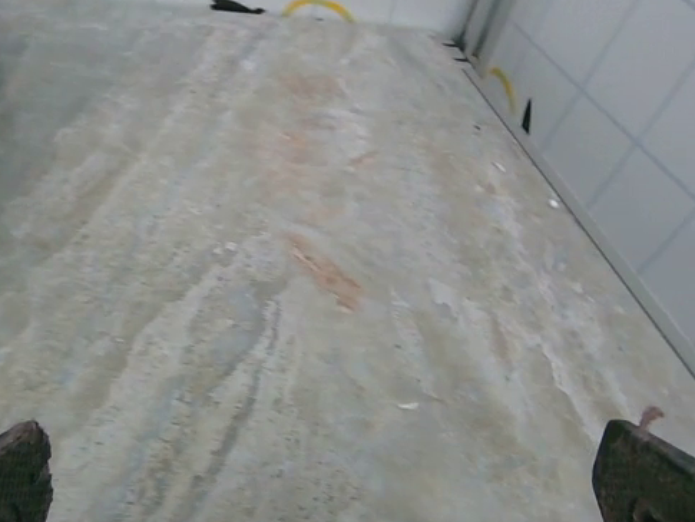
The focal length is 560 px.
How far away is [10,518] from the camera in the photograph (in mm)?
81

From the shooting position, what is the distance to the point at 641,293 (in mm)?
369

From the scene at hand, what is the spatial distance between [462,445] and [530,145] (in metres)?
0.302

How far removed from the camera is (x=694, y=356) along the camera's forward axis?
32.4 centimetres

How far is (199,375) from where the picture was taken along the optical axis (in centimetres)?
23.1

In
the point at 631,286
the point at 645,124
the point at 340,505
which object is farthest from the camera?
the point at 645,124

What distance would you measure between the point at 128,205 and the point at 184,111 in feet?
0.323

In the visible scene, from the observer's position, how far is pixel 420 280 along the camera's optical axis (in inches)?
11.95

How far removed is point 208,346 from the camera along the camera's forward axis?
0.792ft

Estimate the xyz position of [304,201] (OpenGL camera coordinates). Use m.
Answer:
(-0.025, 0.035, -0.324)

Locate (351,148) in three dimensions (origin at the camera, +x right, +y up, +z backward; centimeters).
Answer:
(0.2, 7.5, -37.2)

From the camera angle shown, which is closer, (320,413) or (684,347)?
(320,413)

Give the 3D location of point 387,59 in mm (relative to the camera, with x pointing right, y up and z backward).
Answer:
(34, 172, -477)

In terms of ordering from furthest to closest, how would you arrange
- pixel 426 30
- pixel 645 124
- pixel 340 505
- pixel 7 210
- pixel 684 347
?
pixel 426 30 > pixel 645 124 > pixel 684 347 > pixel 7 210 > pixel 340 505

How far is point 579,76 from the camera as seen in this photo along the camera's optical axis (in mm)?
470

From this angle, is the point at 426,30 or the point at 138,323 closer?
the point at 138,323

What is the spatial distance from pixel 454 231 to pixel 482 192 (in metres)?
0.050

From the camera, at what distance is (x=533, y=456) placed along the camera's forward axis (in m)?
0.246

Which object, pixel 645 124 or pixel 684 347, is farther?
pixel 645 124

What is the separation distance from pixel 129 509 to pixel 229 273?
11.7 centimetres

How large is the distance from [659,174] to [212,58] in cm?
33.1

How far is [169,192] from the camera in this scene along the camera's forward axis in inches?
11.85

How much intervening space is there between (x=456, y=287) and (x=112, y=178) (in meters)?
0.196
